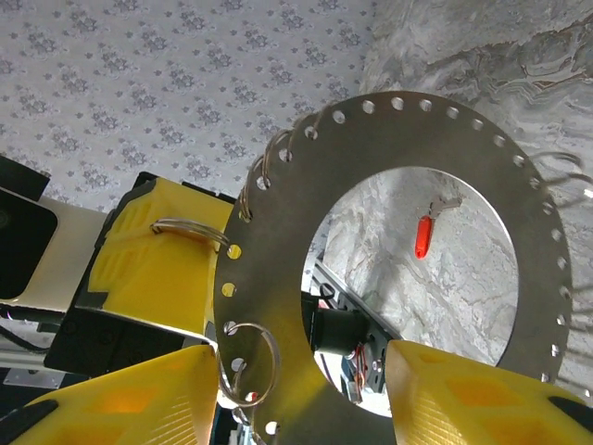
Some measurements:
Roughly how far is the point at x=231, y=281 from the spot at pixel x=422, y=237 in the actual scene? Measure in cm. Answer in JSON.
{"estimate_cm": 33.6}
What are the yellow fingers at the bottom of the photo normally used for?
They are used for gripping and holding objects.
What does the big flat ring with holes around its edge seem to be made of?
It seems to be made of metal.
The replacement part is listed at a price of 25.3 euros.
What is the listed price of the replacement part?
25.3 euros
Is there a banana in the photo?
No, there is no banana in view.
